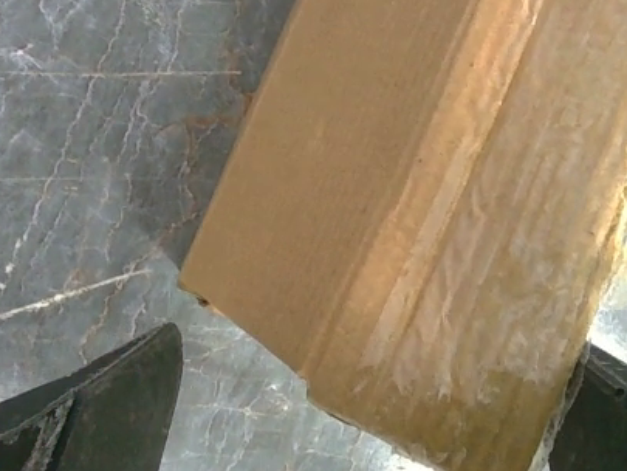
Find out if pixel (146, 113) is farther than 0.1 metres from the camera
Answer yes or no.
=> yes
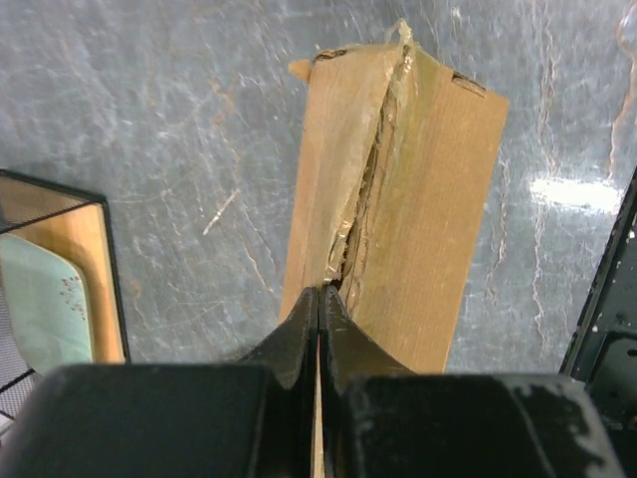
Find out if pixel (281, 198) is farther than 0.7 metres from the camera
Answer yes or no.
=> no
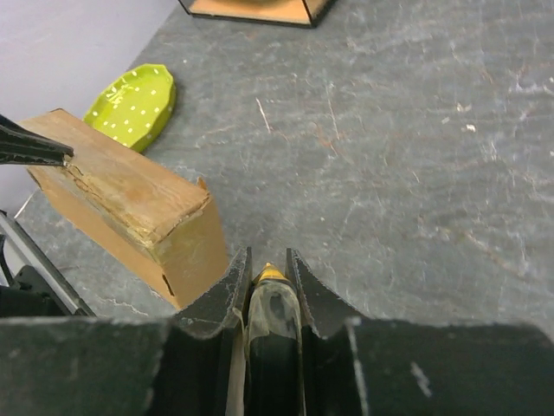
Find out if pixel (475, 29) is farther than 0.16 metres from the camera
Answer yes or no.
=> yes
